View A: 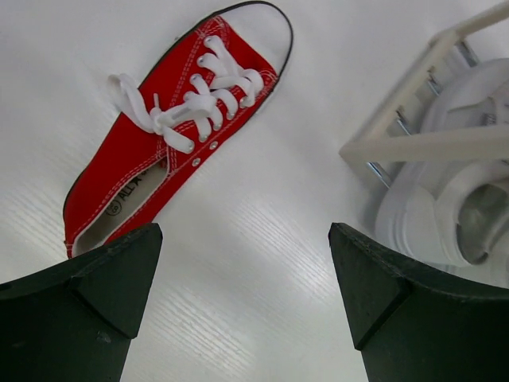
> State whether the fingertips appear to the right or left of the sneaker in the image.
left
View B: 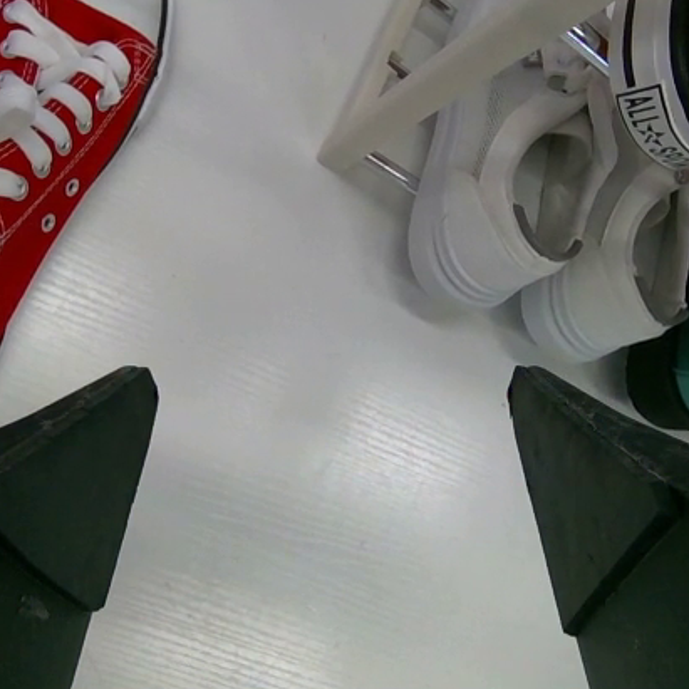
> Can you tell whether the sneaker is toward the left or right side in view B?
right
